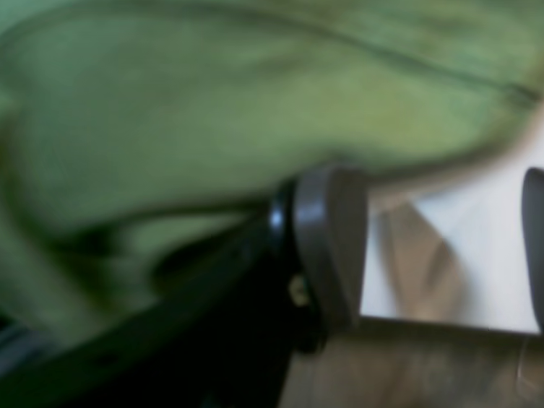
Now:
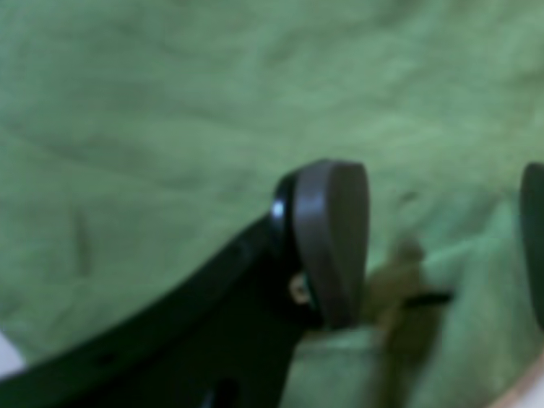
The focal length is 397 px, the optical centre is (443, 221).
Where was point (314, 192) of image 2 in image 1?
on the gripper
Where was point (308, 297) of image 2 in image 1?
on the gripper
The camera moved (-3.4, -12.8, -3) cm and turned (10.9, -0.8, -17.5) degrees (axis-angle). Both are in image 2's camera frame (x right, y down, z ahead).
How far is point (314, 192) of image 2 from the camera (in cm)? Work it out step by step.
Same point in image 1: it moves with the camera, so can't triangulate
Estimated depth ≈ 8.1 cm
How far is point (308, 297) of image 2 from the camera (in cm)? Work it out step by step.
Same point in image 1: it moves with the camera, so can't triangulate
Estimated depth ≈ 8.9 cm
